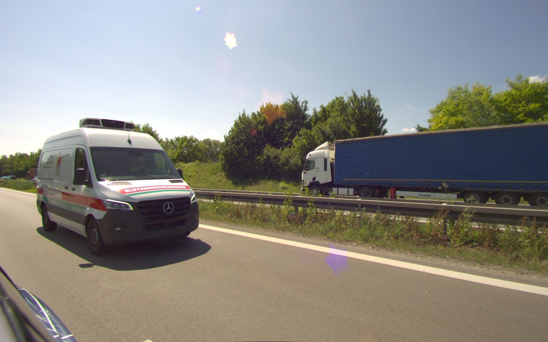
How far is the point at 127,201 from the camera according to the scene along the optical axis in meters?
7.49

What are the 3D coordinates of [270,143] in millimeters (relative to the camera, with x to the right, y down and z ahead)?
(50, -4134, 46125)

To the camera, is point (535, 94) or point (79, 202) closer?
point (79, 202)

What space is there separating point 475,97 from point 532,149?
1546cm

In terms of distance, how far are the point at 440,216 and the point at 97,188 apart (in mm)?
8096

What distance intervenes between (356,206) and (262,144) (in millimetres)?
37280

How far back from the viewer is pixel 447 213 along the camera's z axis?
5650 millimetres

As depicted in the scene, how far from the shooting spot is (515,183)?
13560mm

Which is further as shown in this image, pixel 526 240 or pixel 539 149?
pixel 539 149

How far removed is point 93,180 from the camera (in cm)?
744

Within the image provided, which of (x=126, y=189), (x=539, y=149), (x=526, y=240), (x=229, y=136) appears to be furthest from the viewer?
(x=229, y=136)

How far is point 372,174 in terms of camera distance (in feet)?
59.0

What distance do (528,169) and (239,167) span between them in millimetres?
34997

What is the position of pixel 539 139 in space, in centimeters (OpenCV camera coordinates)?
(1239, -138, 1310)

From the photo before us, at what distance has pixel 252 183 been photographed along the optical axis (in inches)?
1572

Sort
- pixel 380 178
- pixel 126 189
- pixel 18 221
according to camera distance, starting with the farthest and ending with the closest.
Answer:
pixel 380 178, pixel 18 221, pixel 126 189

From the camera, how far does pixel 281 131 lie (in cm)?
4479

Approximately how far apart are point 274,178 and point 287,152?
3.98 m

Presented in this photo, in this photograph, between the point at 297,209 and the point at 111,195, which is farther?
the point at 297,209

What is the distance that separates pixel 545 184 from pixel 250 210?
13.5 m

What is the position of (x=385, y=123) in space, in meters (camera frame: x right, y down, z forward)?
(12.62, -4.94, 30.96)

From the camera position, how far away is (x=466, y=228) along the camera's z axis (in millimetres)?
5219

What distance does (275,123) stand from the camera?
46681 millimetres
